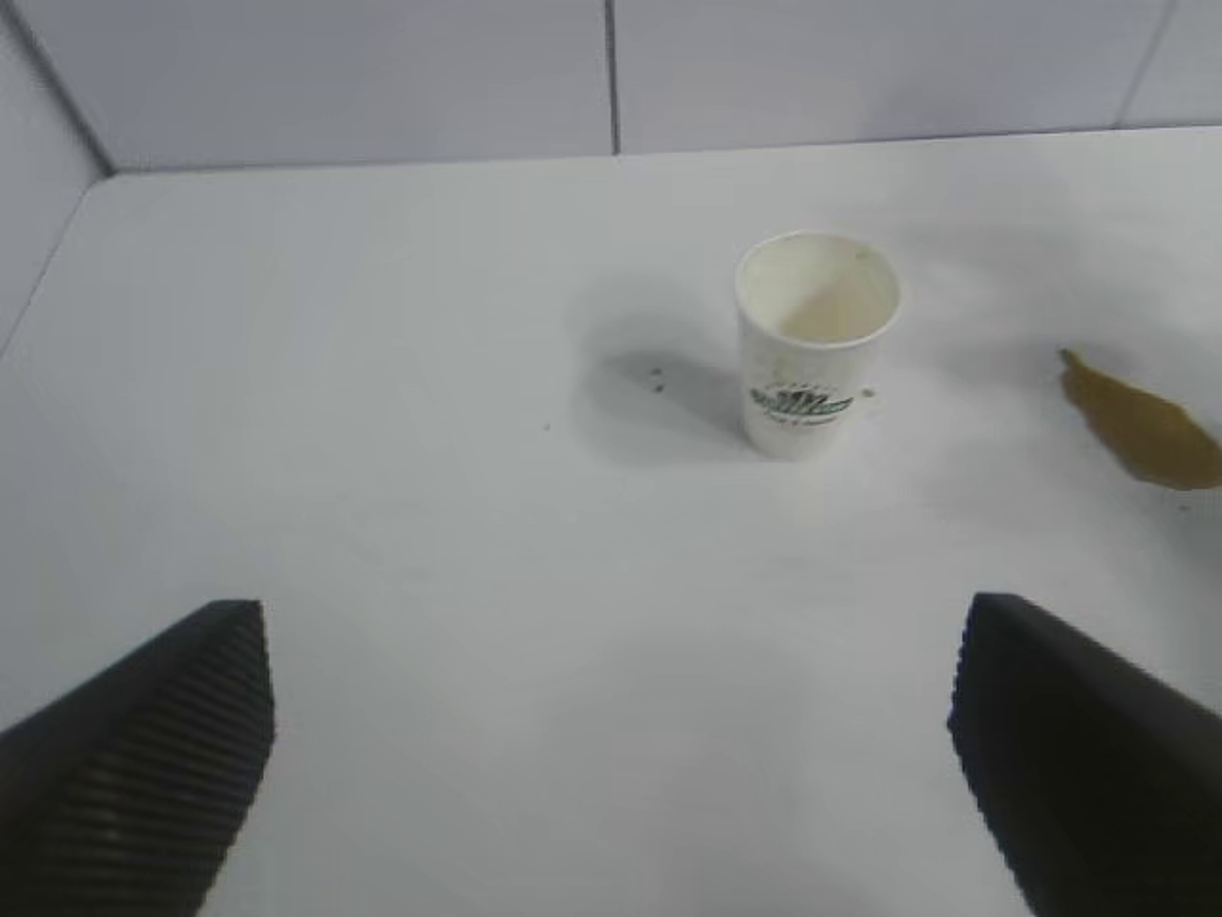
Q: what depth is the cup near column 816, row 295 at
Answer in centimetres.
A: It's roughly 57.4 cm from the lens.
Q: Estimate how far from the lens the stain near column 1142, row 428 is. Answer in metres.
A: 0.594 m.
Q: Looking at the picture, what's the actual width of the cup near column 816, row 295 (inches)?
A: Around 2.7 in, I'd say.
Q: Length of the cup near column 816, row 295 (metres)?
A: My estimate is 0.125 m.
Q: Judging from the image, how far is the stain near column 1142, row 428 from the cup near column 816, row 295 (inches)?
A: About 8.4 in, straight-line.
